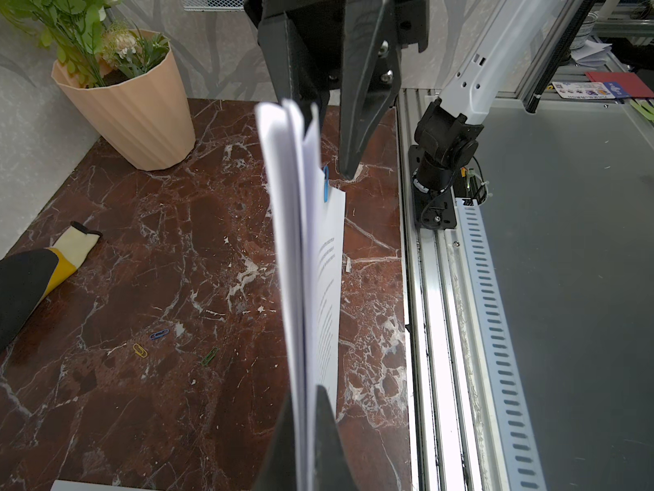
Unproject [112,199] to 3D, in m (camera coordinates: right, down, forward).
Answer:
(-0.437, -0.088, 0.528)

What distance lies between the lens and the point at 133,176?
56.3 cm

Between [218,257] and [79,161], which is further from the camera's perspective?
[79,161]

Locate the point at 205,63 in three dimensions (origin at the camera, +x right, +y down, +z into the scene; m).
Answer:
(-0.326, -0.455, 0.711)

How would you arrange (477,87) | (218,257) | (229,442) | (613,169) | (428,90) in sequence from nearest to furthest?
(229,442)
(477,87)
(218,257)
(613,169)
(428,90)

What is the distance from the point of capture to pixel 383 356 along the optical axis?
39.2 centimetres

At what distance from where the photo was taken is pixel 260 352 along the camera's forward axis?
1.278 ft

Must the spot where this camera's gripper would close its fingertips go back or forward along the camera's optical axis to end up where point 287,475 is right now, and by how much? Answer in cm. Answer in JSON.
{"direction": "back", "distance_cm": 3.5}

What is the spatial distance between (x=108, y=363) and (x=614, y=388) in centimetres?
68.2

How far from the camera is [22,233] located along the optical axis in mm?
499

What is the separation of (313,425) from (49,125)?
2.626 feet

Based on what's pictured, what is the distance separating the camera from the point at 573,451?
34.4cm

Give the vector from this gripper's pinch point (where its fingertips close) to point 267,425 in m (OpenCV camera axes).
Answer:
(-0.070, 0.163, 0.250)

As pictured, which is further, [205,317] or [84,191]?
[84,191]

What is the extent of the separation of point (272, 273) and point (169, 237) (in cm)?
20.7

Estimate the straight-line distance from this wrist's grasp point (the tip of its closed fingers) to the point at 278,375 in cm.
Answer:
30.9

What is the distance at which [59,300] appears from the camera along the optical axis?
0.419 metres

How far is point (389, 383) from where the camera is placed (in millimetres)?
376

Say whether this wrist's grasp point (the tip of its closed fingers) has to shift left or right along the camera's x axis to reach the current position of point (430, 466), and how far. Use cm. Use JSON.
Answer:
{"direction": "right", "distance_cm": 12.6}

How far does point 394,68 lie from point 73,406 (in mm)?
516

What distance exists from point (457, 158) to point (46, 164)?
805 millimetres

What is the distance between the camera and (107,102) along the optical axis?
42.1 centimetres

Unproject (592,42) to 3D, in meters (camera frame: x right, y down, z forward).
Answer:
(0.717, -0.517, 0.797)

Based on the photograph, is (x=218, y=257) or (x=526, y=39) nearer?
(x=526, y=39)

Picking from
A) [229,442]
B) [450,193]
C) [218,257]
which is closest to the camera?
[229,442]

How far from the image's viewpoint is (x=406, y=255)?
19.07 inches

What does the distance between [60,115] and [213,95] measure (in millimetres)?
362
